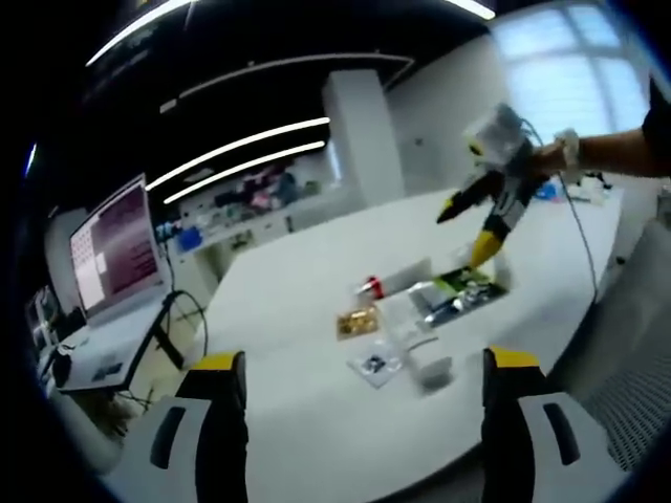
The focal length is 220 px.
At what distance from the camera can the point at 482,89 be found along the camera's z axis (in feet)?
5.387

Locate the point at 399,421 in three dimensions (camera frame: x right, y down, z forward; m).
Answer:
(0.041, 0.160, 0.171)

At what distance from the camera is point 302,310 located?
414 millimetres

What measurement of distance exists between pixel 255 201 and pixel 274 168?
886mm

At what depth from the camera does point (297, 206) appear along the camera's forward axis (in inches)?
51.23

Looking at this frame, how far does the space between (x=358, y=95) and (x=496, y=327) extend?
3.017m

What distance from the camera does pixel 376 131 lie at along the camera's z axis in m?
2.561

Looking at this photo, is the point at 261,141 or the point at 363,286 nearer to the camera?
the point at 363,286

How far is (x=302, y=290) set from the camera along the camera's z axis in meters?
0.493

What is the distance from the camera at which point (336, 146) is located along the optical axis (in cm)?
288.2

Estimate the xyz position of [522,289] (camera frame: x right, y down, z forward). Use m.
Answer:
(0.271, 0.052, 0.291)

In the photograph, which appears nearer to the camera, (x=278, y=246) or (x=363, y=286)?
(x=363, y=286)

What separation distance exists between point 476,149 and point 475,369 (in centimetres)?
25.8

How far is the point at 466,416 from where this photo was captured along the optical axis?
15.3 centimetres

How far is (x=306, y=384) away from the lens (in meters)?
0.243

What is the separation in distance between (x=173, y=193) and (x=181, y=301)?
11.338ft

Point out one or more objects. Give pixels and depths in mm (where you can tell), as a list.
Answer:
- dark sachet (461,288): 340 mm
- computer monitor (115,246)
- gold packet (356,322): 343 mm

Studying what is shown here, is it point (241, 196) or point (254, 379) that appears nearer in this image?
point (254, 379)
